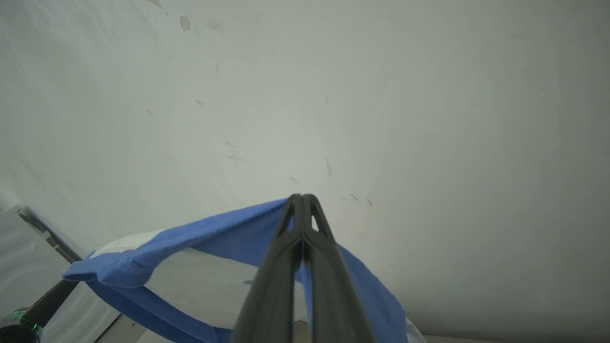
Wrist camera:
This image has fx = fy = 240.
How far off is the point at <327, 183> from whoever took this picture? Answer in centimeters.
~32.8 centimeters
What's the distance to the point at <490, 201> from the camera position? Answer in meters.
~0.259 meters
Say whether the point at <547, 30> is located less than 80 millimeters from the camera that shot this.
nope
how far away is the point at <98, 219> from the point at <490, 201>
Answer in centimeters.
~104.6 centimeters
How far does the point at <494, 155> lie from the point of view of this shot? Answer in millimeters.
~231 millimeters
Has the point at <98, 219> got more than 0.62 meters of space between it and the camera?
yep
